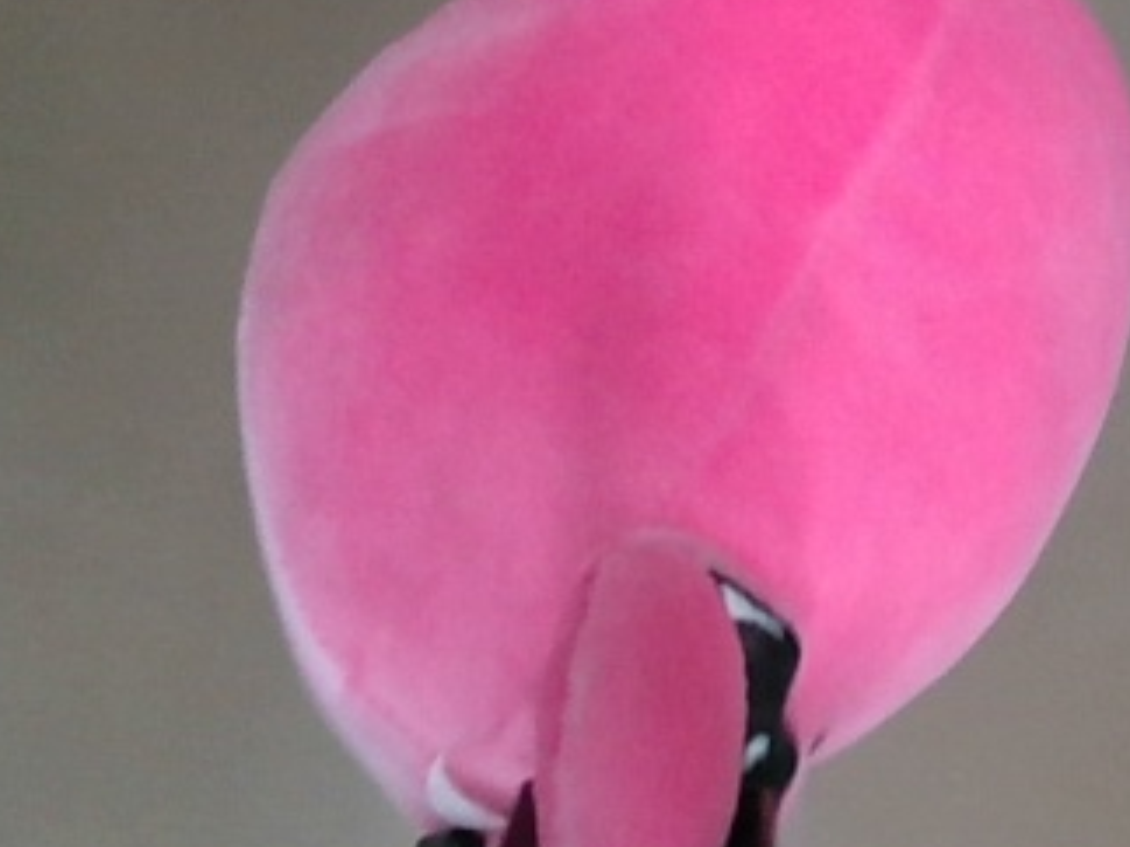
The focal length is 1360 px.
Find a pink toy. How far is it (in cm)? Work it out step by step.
Position in the image: (704, 257)
Opposite edges: (254, 266), (933, 678)
Size in the image = √((933 - 254)² + (678 - 266)²) = 794 px
True size ≈ 11.9 cm
Depth = focal length × true size / size in the image = 1360 × 11.9 / 794 = 20.4 cm
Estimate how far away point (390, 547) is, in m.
0.175
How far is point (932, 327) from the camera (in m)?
0.201
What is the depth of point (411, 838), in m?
0.901
